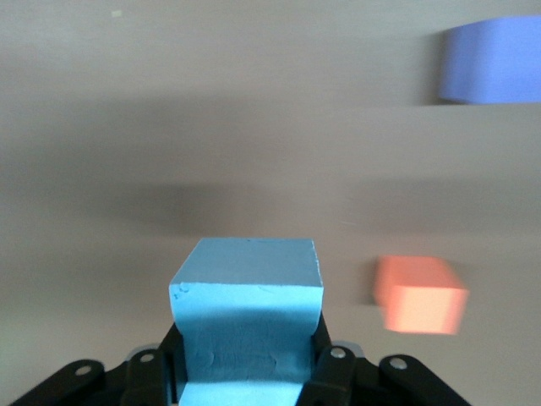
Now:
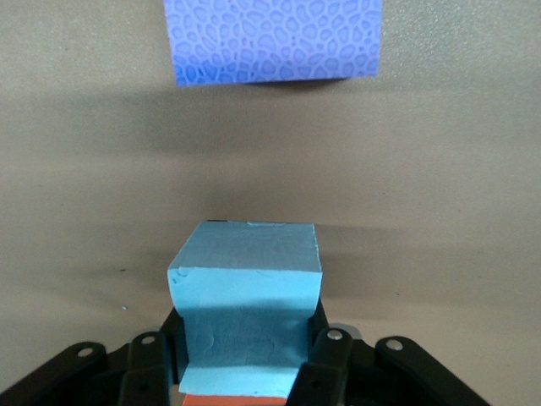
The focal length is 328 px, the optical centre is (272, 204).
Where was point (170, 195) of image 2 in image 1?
[405, 147]
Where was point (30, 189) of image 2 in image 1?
[321, 144]
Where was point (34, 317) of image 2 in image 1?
[295, 224]
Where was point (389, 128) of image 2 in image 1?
[527, 112]
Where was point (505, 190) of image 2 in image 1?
out of view
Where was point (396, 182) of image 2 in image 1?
[525, 139]
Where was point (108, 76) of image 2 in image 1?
[389, 84]
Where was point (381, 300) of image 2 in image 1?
[505, 202]
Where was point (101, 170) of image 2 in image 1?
[369, 133]
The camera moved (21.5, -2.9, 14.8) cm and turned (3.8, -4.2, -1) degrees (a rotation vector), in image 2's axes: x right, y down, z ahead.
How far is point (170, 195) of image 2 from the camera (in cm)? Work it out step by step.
Same point in image 1: (405, 147)
Lens distortion: small
With the camera's turn undone = (405, 147) rotated by (-3.8, 4.2, 1) degrees = (433, 170)
Shift in x = 433 - 170 = 263 px
Pixels from centre = 433 - 272 = 161 px
Depth = (focal length × move right - pixels from centre × move ahead) / shift = (328 × 21.5 - 161 × 14.8) / 263 = (7052 - 2382.8) / 263 = 4669.2 / 263 = 17.8 cm
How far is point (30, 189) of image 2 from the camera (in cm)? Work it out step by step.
Same point in image 1: (321, 144)
Lens distortion: small
With the camera's turn undone = (321, 144) rotated by (-3.8, 4.2, 1) degrees = (346, 167)
Shift in x = 346 - 30 = 316 px
Pixels from centre = 346 - 272 = 74 px
Depth = (focal length × move right - pixels from centre × move ahead) / shift = (328 × 21.5 - 74 × 14.8) / 316 = (7052 - 1095.2) / 316 = 5956.8 / 316 = 18.9 cm
